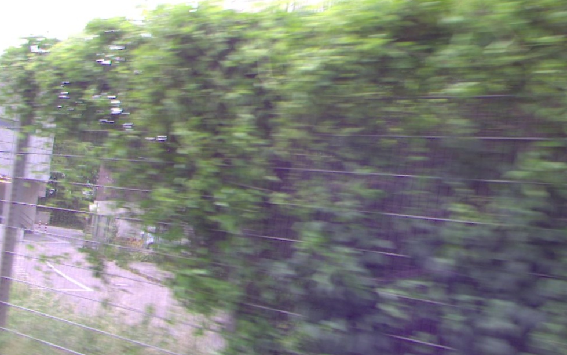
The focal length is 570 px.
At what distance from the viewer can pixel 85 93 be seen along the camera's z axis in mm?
4596

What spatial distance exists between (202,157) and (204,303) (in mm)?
878

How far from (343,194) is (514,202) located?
87 cm

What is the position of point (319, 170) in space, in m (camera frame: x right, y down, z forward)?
(0.22, -0.04, 3.34)

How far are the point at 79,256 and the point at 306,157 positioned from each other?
1.99m

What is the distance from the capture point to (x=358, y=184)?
9.91 ft

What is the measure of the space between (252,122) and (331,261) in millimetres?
986

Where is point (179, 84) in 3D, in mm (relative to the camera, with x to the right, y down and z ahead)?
(-636, -546, 3697)

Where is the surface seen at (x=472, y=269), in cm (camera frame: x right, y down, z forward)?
(88, 41, 258)

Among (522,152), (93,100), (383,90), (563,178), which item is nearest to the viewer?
(563,178)

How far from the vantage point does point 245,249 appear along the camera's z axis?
132 inches

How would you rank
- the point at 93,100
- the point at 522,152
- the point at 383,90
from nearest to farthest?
1. the point at 522,152
2. the point at 383,90
3. the point at 93,100

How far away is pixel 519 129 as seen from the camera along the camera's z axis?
262cm

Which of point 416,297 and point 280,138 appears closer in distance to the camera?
point 416,297

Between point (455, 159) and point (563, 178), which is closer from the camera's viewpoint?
point (563, 178)

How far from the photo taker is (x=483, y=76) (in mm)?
2800

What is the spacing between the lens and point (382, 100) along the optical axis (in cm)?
305

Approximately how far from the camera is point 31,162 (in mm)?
5026

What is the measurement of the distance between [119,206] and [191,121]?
957mm

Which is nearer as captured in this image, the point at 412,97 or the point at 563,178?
the point at 563,178

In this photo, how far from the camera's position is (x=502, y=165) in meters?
2.70

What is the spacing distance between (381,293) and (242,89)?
141cm

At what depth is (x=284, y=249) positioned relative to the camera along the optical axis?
338 centimetres
